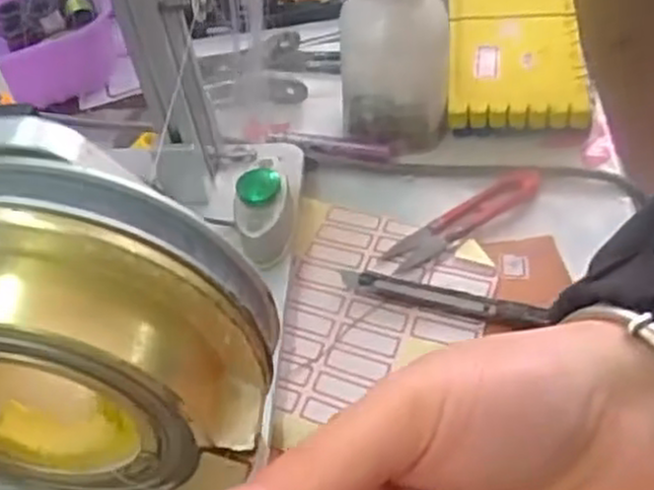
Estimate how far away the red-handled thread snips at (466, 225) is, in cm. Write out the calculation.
Edge pixels: (394, 265), (539, 174)
Physical span ≈ 9.4 cm
Span in pixels = √((539 − 394)² + (265 − 174)²) = 171 px
Focal length ≈ 770 px
Distance = focal length × physical span / span in pixels = 770 × 9.4 / 171 = 42.3 cm
